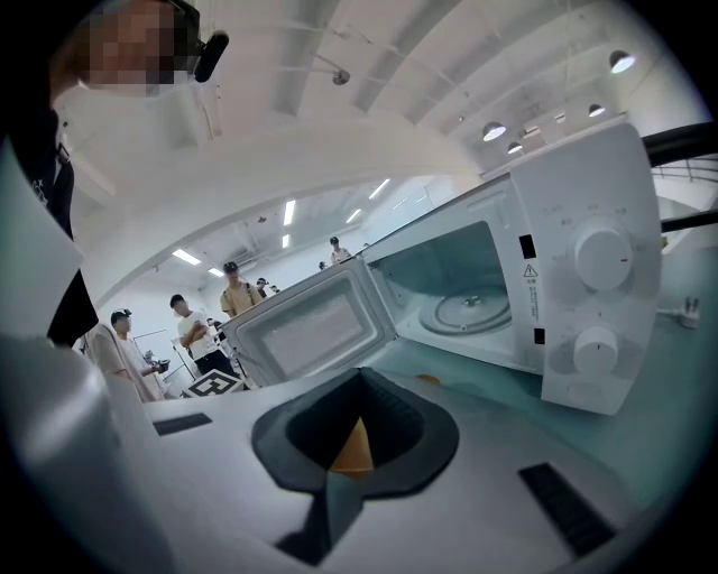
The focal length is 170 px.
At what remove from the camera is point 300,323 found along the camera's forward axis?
1.192 feet

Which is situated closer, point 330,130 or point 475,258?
point 475,258

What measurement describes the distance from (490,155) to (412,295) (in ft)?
22.07

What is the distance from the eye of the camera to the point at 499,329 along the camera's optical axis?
225 millimetres

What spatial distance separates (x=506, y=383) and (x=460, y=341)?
10.0cm

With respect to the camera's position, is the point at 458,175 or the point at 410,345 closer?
the point at 410,345

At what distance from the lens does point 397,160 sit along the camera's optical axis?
2.83 metres

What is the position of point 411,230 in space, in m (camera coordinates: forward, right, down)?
(0.234, 0.071, -0.080)

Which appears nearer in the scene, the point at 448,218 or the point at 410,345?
the point at 448,218

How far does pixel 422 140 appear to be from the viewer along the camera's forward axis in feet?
10.68

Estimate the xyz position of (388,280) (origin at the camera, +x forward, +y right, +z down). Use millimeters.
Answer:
(432, 68, -12)

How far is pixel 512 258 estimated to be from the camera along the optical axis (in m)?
0.14

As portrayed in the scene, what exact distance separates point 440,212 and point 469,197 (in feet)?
0.13

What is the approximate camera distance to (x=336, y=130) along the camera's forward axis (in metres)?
2.25

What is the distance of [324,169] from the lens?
2.14m

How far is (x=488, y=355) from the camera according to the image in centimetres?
21.0

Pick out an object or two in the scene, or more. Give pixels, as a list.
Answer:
- glass turntable (466,308)
- container (355,448)

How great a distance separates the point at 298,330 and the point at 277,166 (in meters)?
2.42
